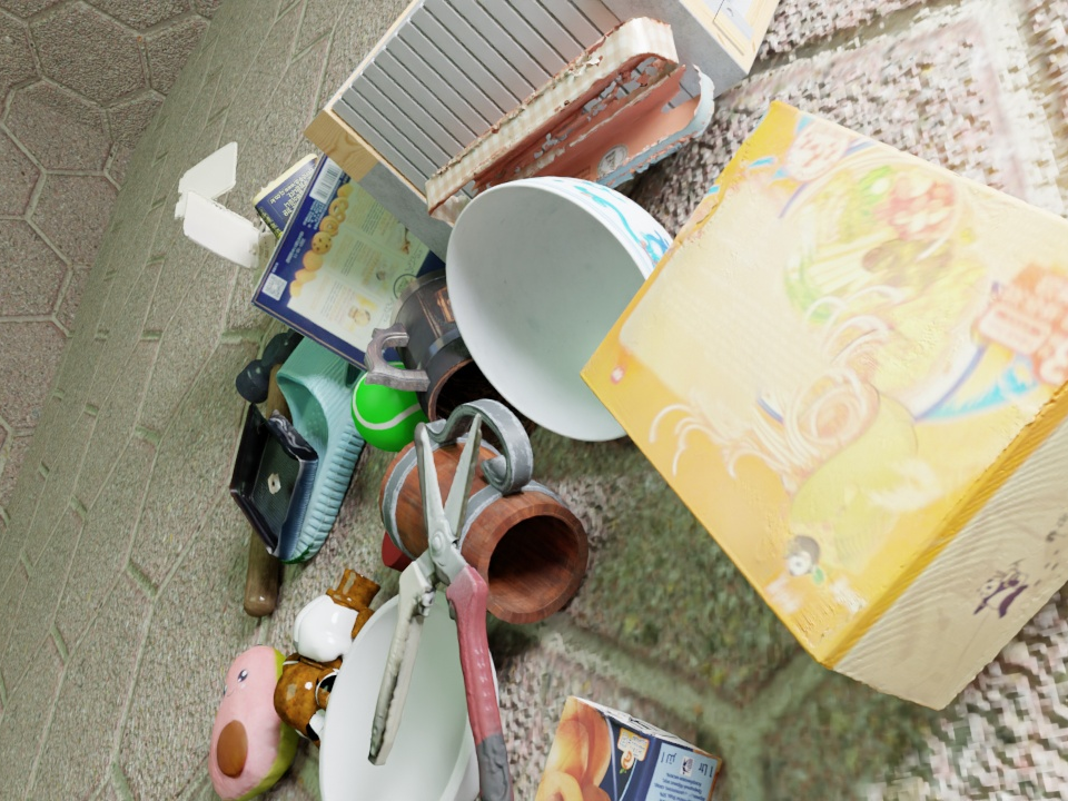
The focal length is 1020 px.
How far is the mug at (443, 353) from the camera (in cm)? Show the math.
Edges: (440, 269), (505, 405)
Real size: about 9.7 cm
Apparent size = sqrt((505 - 440)^2 + (405 - 269)^2) = 151 px
Depth = focal length * real size / apparent size = 1020 * 9.7 / 151 = 65.5 cm
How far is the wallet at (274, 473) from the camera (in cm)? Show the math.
Edges: (251, 405), (287, 559)
Real size: about 12.8 cm
Apparent size = sqrt((287 - 251)^2 + (559 - 405)^2) = 158 px
Depth = focal length * real size / apparent size = 1020 * 12.8 / 158 = 82.6 cm
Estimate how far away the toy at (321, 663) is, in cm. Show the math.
Edges: (354, 570), (288, 725)
Real size: about 11.3 cm
Apparent size = sqrt((354 - 288)^2 + (725 - 570)^2) = 168 px
Depth = focal length * real size / apparent size = 1020 * 11.3 / 168 = 68.6 cm
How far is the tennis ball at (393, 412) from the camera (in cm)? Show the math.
Edges: (352, 391), (425, 420)
Real size: about 5.7 cm
Apparent size = sqrt((425 - 352)^2 + (420 - 391)^2) = 79 px
Depth = focal length * real size / apparent size = 1020 * 5.7 / 79 = 73.6 cm
